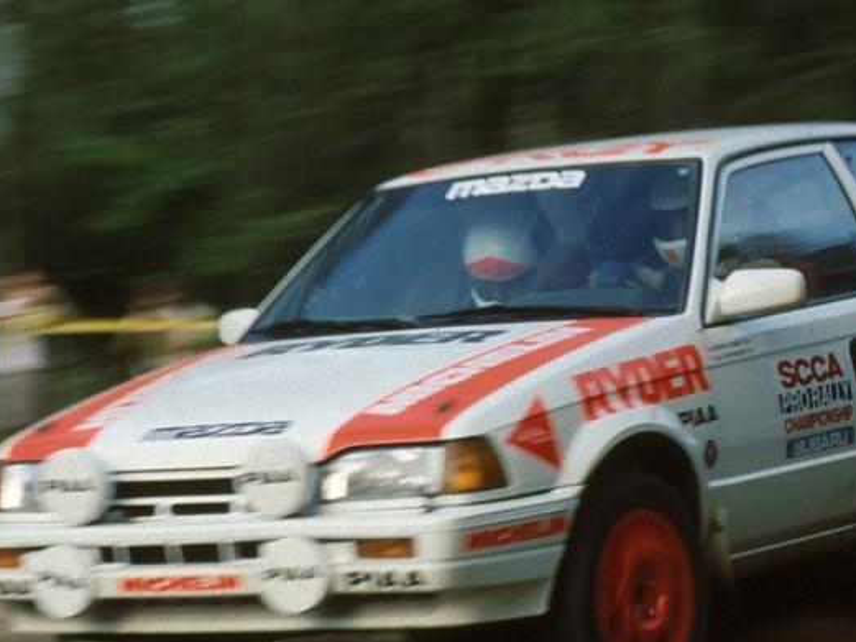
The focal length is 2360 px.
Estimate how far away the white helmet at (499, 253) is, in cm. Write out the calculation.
Edge pixels: (461, 253), (537, 253)
True span ≈ 23.7 cm
Span in pixels = 537 - 461 = 76 px
Distance from the camera = focal length · true span / span in pixels = 2360 · 23.7 / 76 = 735.9 cm
